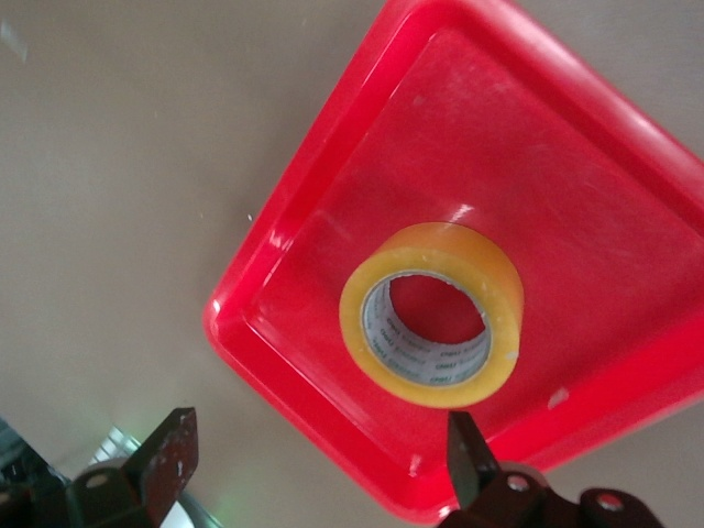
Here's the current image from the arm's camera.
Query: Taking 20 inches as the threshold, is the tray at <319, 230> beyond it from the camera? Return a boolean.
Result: false
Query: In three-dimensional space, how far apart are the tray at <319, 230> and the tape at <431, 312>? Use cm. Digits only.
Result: 10.3
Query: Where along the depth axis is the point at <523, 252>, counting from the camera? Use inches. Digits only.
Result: 10.4
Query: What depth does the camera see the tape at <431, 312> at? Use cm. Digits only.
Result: 30.9
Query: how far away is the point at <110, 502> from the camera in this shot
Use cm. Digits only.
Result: 9.8
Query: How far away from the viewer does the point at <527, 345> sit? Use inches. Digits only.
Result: 11.3
